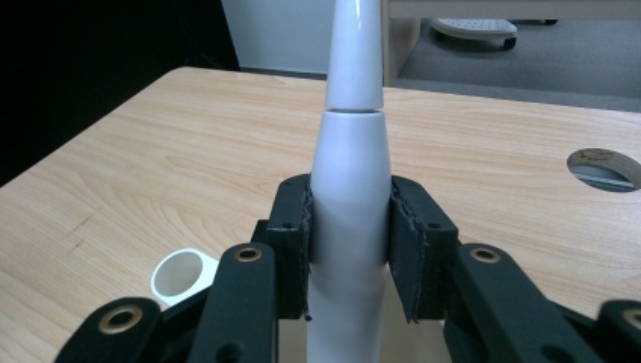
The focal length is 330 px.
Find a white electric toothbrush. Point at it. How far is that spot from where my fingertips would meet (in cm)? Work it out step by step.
Where the fingertips would meet: at (345, 200), depth ≈ 11.2 cm
White electric toothbrush: at (349, 170), depth ≈ 8.7 cm
Forward = object depth - fingertip depth = 8.7 - 11.2 = -2.5 cm
Right of the fingertips ≈ -0.1 cm
Down from the fingertips ≈ -0.9 cm
Straight-line distance = √(forward² + right² + down²) = √((-2.5)² + (-0.1)² + (-0.9)²) = 2.7 cm
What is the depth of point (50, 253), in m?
0.279
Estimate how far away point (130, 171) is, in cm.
34.4
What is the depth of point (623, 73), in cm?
127.6
